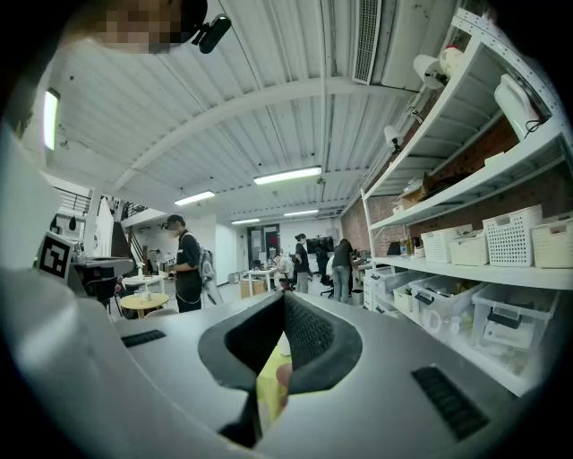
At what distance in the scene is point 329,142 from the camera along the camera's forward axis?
201.5 centimetres

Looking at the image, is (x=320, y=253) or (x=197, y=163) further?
(x=320, y=253)

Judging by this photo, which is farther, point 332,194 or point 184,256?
point 332,194

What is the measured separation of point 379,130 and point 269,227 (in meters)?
5.002

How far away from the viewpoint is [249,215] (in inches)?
213.25

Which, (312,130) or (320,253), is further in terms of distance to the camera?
(320,253)

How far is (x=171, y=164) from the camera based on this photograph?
194.9 cm

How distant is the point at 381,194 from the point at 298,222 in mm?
4271

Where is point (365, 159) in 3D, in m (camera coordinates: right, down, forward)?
(1.649, -1.402, 2.426)

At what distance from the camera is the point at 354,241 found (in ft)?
13.848

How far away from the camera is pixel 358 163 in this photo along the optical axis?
2592 mm

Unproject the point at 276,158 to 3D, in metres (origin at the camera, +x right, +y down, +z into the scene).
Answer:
(-0.199, -1.254, 2.337)

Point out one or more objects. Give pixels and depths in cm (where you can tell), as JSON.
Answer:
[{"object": "cloth", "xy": [269, 376]}, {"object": "shelves", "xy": [483, 274]}, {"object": "person", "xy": [185, 268], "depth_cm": 117.1}, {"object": "bottle", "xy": [285, 345]}]

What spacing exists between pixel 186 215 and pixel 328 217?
591.4 cm

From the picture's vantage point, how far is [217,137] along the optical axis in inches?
66.21

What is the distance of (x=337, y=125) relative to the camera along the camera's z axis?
1.635 meters

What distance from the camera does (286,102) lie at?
50.66 inches

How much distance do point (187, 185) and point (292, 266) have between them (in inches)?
135.25
